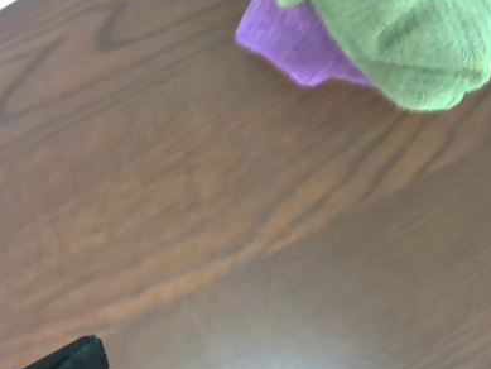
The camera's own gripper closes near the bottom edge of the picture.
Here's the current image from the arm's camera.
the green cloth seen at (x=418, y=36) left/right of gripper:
right
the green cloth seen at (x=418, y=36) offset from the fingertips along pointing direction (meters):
0.234
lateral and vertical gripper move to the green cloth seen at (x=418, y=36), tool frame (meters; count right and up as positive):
0.081, 0.067
